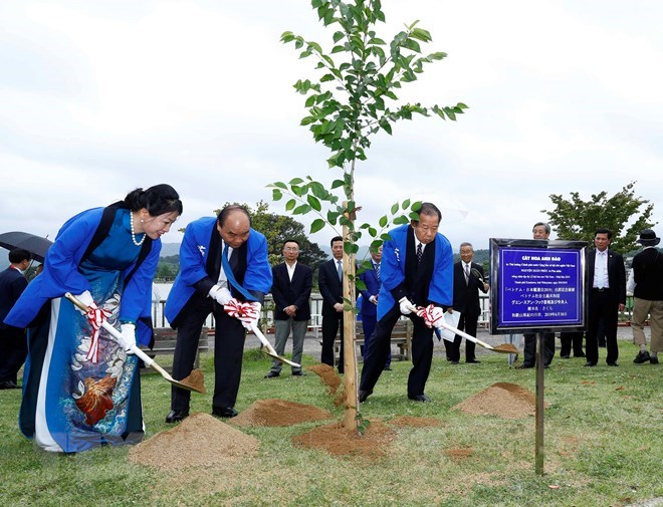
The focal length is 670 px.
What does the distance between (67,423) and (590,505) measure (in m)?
3.64

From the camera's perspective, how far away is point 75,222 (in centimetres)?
498

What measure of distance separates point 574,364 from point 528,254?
690 cm

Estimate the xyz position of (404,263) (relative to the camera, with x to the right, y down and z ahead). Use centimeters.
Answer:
(72, 10, 661)

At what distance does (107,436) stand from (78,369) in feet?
1.89

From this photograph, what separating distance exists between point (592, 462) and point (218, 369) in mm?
3351

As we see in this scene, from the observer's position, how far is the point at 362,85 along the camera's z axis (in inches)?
186

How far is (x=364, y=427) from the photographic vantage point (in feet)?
16.2

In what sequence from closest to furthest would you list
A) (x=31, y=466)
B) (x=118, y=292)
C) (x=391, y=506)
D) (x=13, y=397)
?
1. (x=391, y=506)
2. (x=31, y=466)
3. (x=118, y=292)
4. (x=13, y=397)

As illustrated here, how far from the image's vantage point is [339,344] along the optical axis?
39.6ft

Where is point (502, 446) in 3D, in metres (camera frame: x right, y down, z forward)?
(1.21, 1.36, 4.73)

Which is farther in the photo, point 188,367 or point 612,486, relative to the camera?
point 188,367

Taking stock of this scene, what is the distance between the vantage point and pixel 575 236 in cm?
2536

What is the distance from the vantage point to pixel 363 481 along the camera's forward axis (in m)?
4.00

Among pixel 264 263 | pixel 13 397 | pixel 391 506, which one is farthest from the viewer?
pixel 13 397

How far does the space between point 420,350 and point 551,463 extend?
2.51 metres

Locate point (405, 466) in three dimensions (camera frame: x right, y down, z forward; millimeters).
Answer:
(475, 1370, 4297)

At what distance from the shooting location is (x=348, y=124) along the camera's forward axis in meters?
4.82

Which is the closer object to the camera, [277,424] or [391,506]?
[391,506]

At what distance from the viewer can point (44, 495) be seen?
3.86 m

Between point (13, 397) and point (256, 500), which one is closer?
point (256, 500)

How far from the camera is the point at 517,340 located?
1052 centimetres

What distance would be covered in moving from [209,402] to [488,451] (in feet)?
11.9
